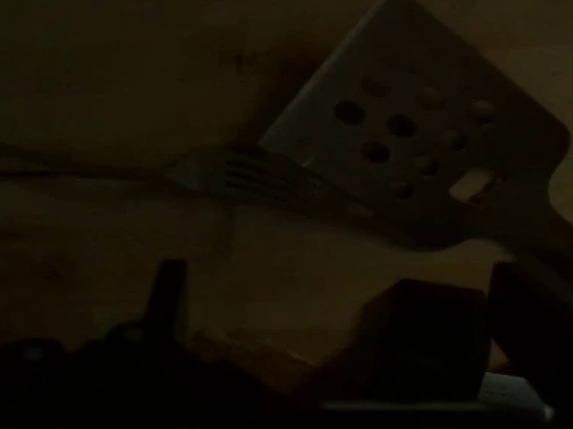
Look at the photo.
For this image, is point (x=95, y=213) less than 70 cm away from the camera?
=> Yes.
In this image, which is closer: point (x=455, y=43) or point (x=121, y=257)?
=> Point (x=455, y=43).
What is the true 3D distance from point (x=455, y=43) to point (x=331, y=47)?
=> 5.1 cm.
Who's closer to the camera, point (x=93, y=176) or point (x=331, y=47)?
=> Point (x=331, y=47).
Now find how far point (x=93, y=176) is from point (x=121, y=257).
=> 5.5 cm.
Straight-line distance, point (x=95, y=213) to point (x=75, y=24)?
=> 10.6 cm.
